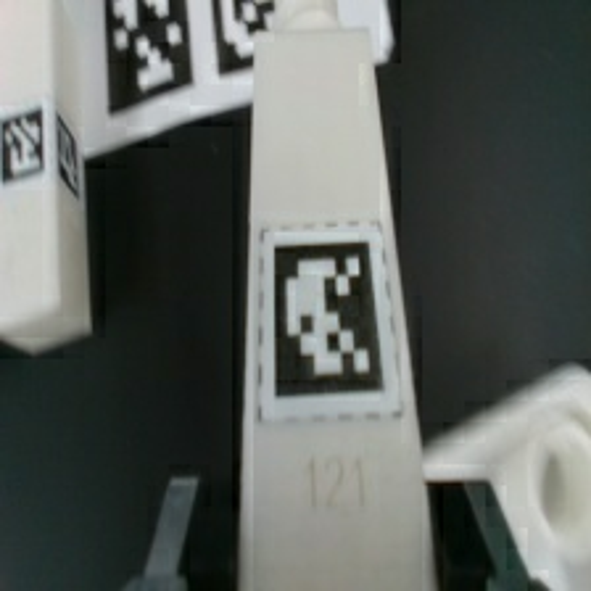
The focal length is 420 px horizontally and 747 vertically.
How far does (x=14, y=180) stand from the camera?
196 millimetres

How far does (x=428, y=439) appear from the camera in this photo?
0.208 metres

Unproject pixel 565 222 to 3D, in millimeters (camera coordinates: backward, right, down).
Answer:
(-224, 142, -20)

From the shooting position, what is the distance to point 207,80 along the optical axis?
0.234 meters

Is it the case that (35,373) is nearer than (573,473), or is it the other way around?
(573,473)

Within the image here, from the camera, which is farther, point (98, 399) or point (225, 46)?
point (225, 46)

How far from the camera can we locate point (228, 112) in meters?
0.232

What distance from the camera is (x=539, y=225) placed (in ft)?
0.733

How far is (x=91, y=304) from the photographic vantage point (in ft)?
0.712

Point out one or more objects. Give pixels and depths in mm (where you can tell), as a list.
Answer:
- loose leg [38,212]: 194 mm
- held leg [323,291]

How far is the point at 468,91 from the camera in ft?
0.770

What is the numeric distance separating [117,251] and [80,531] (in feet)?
0.262

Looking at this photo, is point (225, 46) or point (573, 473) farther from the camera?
point (225, 46)

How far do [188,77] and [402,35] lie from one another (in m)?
0.122

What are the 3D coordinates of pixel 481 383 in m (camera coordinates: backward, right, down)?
(-0.212, 0.092, 0.027)

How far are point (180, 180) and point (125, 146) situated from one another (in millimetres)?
33

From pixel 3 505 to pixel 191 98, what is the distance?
149 mm

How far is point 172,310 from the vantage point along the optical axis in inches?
8.54
